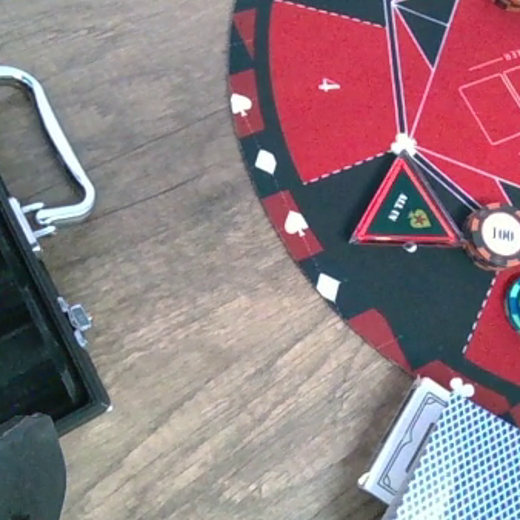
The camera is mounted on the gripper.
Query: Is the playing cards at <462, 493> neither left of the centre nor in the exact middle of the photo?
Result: yes
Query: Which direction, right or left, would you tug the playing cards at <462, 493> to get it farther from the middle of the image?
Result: right
